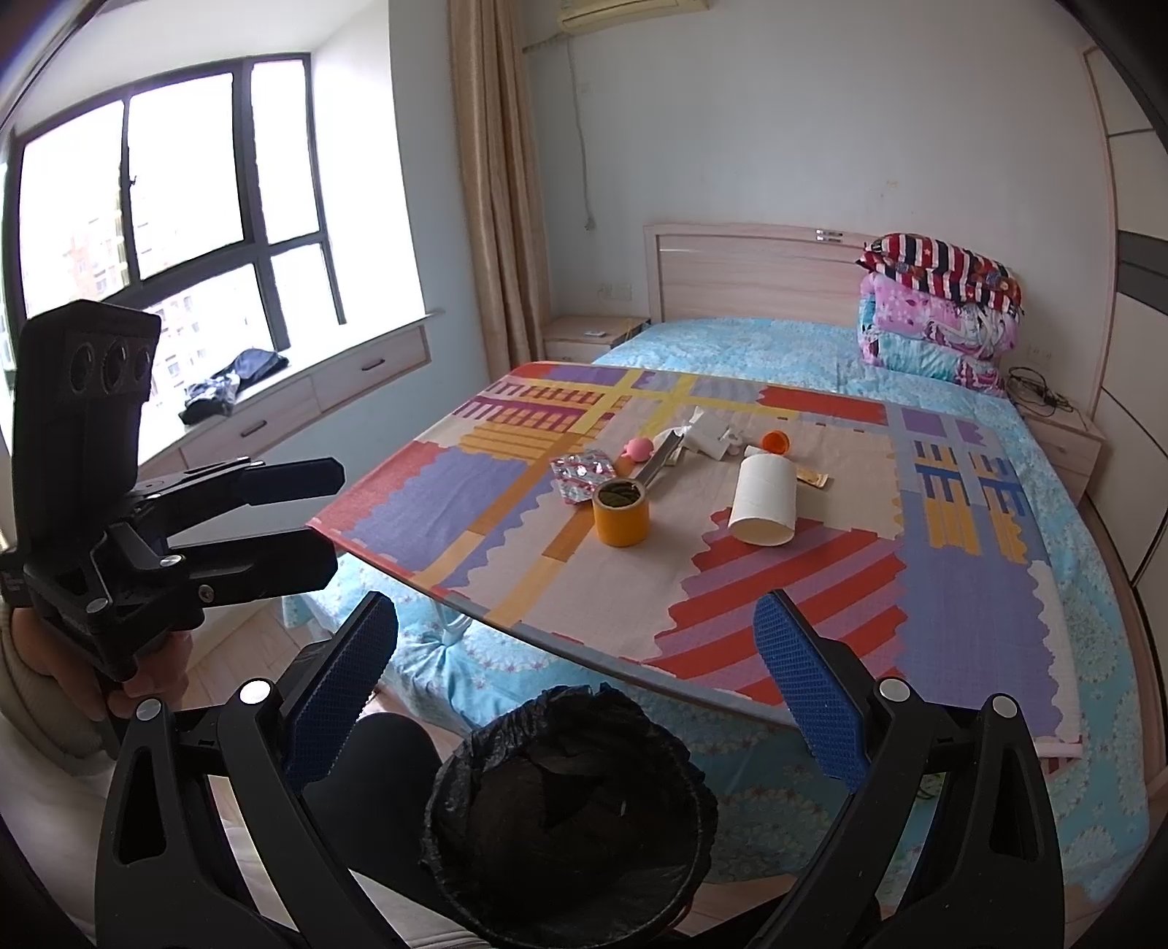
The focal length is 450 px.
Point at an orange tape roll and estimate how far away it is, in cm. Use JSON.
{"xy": [622, 512], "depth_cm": 36.0}
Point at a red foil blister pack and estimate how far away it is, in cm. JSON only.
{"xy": [582, 473], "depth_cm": 46.3}
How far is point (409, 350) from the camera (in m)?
1.72
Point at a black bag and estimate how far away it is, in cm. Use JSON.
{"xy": [569, 811], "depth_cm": 39.8}
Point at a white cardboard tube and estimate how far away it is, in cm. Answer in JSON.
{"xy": [764, 499], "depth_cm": 36.0}
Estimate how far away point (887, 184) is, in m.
1.25
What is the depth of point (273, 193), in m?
1.48
